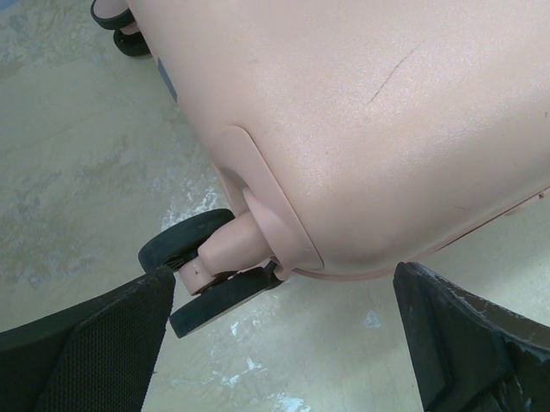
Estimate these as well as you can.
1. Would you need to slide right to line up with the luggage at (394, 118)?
Yes.
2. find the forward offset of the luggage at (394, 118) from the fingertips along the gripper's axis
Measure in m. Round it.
0.05 metres.
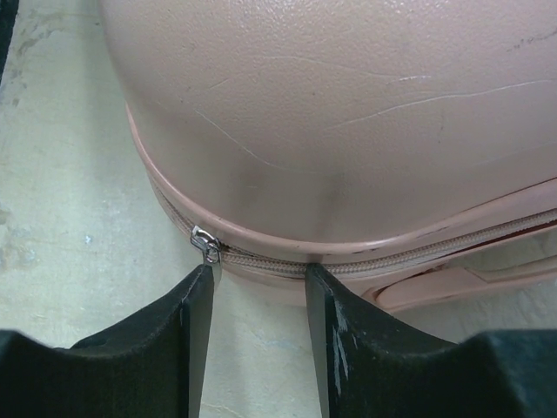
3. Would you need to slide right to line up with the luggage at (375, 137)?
Yes.
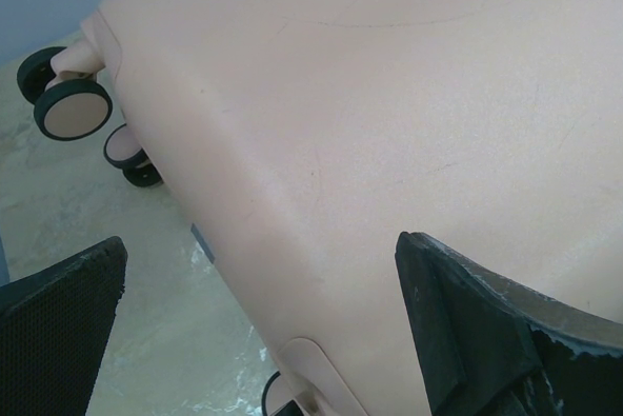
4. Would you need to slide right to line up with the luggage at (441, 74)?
Yes.
